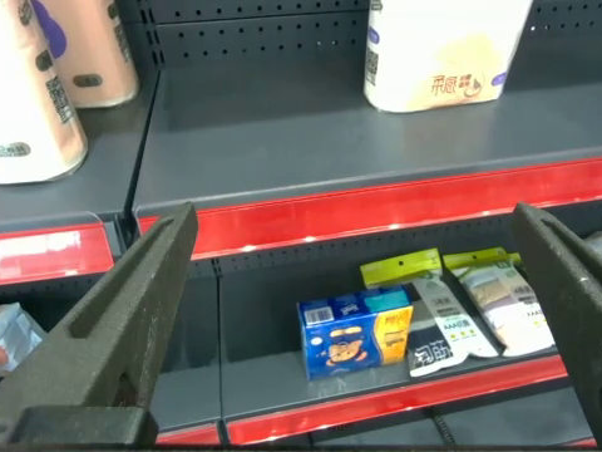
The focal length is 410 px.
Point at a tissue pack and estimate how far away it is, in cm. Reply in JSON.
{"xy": [442, 50], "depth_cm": 39.9}
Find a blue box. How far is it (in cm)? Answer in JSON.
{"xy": [355, 335], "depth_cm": 59.9}
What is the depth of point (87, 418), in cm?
6.3
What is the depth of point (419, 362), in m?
0.65
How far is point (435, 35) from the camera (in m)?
0.39
